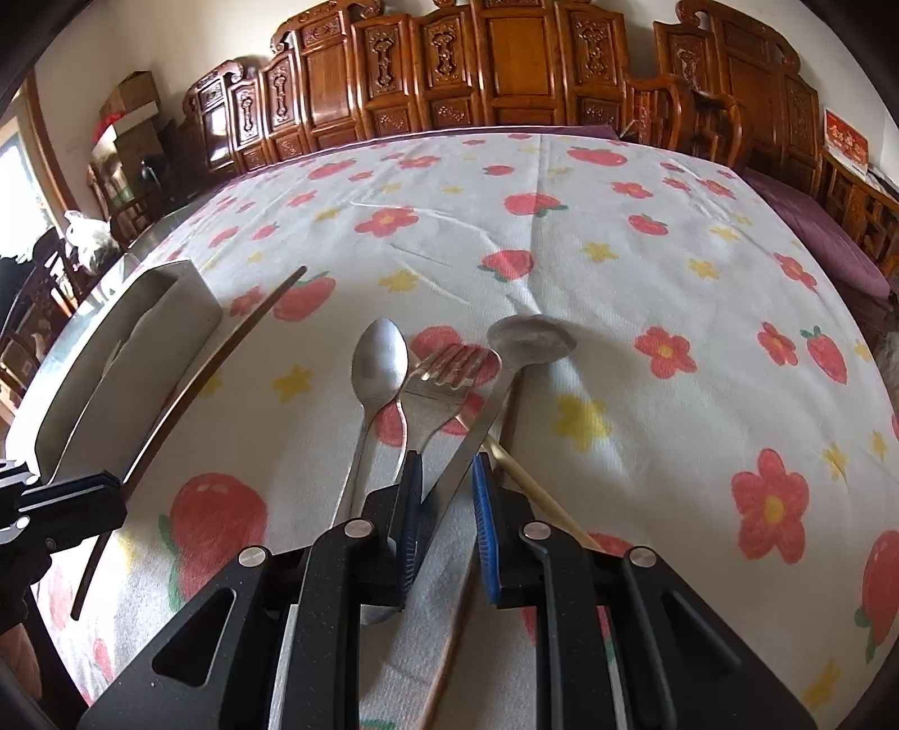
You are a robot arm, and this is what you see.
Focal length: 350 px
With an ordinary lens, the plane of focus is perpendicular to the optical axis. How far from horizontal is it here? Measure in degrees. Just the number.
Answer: 40
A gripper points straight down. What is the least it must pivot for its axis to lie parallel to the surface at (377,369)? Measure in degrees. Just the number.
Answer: 62
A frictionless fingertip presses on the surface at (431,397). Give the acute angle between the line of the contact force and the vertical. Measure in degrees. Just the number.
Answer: 9
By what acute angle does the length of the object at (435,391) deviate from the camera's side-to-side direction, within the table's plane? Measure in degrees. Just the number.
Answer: 65
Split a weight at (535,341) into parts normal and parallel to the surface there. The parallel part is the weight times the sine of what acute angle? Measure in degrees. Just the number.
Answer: 4
